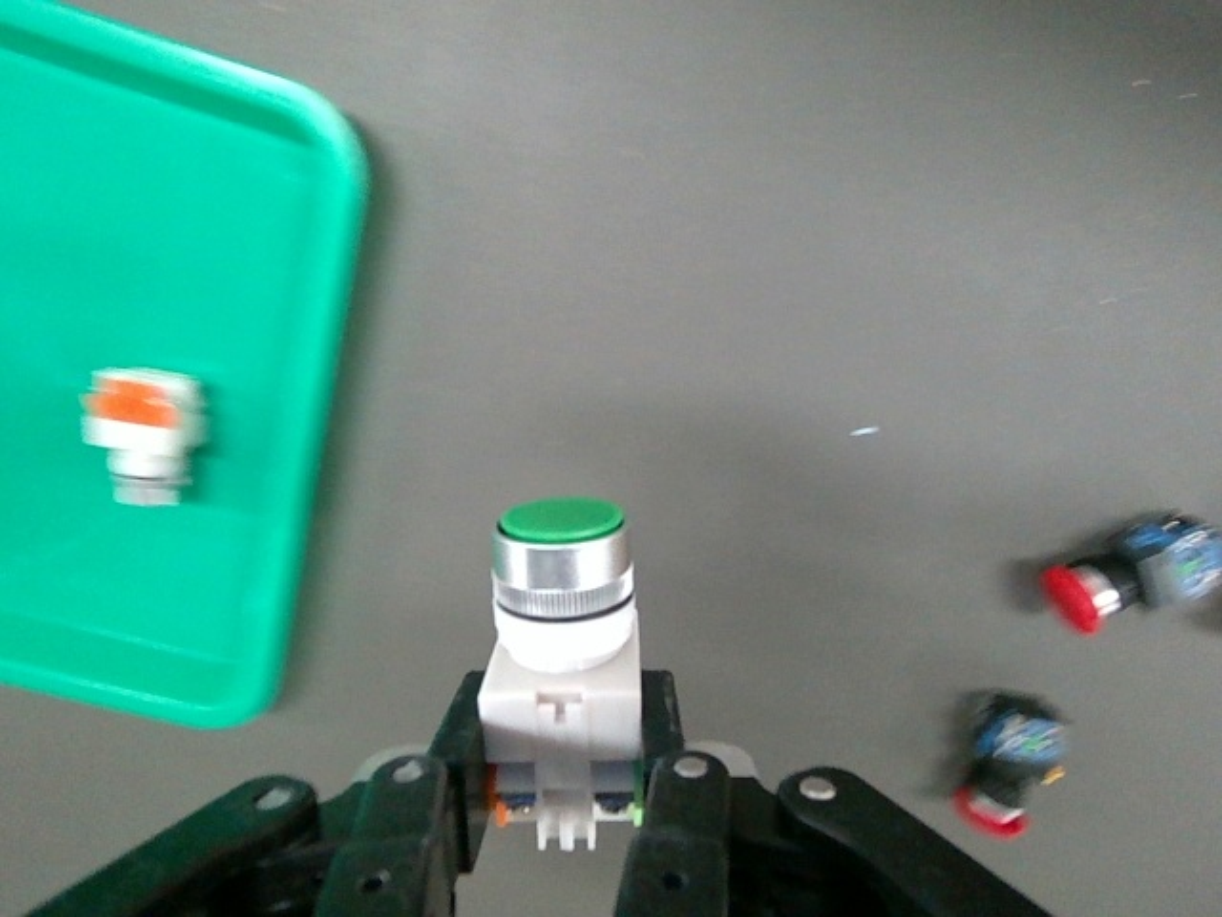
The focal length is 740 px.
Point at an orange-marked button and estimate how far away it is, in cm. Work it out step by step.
Position in the image: (140, 432)
Edges: (145, 371), (145, 505)
Size in pixels = 505 - 371 = 134 px
True size ≈ 6.6 cm
Depth = focal length · true size / size in pixels = 740 · 6.6 / 134 = 36.4 cm
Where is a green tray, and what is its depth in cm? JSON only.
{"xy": [153, 344], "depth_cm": 36.1}
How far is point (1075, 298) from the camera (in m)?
0.358
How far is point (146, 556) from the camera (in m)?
0.396
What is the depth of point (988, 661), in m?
0.421
